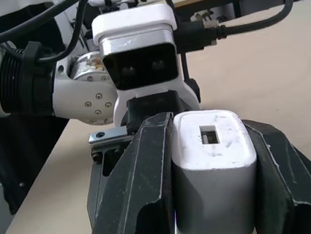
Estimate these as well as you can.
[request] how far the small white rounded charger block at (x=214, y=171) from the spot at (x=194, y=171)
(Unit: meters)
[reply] ~0.005m.
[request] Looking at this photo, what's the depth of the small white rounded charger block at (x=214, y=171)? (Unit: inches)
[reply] ~2.8in.
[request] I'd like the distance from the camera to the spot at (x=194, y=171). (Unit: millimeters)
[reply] ~72mm.
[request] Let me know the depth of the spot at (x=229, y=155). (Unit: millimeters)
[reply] ~74mm.
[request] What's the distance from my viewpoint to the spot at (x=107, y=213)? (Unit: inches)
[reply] ~2.4in.
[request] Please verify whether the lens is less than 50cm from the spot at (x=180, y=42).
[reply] Yes.
